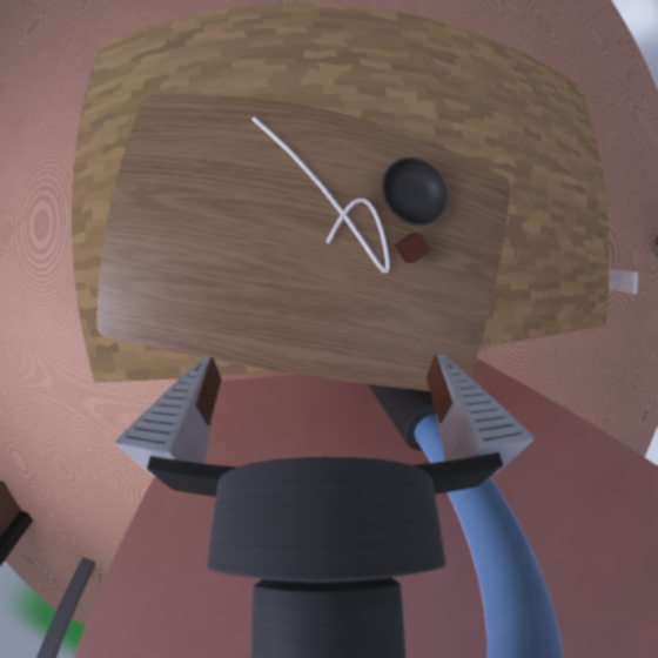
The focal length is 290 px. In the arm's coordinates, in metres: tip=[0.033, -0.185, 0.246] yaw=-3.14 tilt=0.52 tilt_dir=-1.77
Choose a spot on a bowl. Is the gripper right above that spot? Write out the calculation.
Bowl: pixel (414, 192)
Spot straight below the gripper: (300, 300)
Error right in the picture ≈ 0.158 m
Error up in the picture ≈ 0.155 m
Picture right, in the arm's axes = (cos(yaw), sin(yaw)) = (cos(-3.14), sin(-3.14)) = (-1.000, -0.002)
Picture up, in the arm's axes = (-sin(yaw), cos(yaw)) = (0.002, -1.000)
Move = error right × picture right + error up × picture up = 0.158 × (-1.000, -0.002) + 0.155 × (0.002, -1.000) = (-0.158, -0.155) m
Goal = tip + move = (0.033, -0.185) + (-0.158, -0.155) = (-0.125, -0.340) m
Distance to move = √((-0.158)² + (-0.155)²) = 0.221 m
Lined up (within 0.02 m)? 0.221 ≥ 0.02, so no
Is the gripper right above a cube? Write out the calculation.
Cube: pixel (413, 248)
Spot straight below the gripper: (300, 300)
Error right in the picture ≈ 0.144 m
Error up in the picture ≈ 0.071 m
Picture right, in the arm's axes = (cos(yaw), sin(yaw)) = (cos(-3.14), sin(-3.14)) = (-1.000, -0.002)
Picture up, in the arm's axes = (-sin(yaw), cos(yaw)) = (0.002, -1.000)
Move = error right × picture right + error up × picture up = 0.144 × (-1.000, -0.002) + 0.071 × (0.002, -1.000) = (-0.144, -0.071) m
Goal = tip + move = (0.033, -0.185) + (-0.144, -0.071) = (-0.111, -0.256) m
Distance to move = √((-0.144)² + (-0.071)²) = 0.161 m
Lined up (within 0.02 m)? 0.161 ≥ 0.02, so no
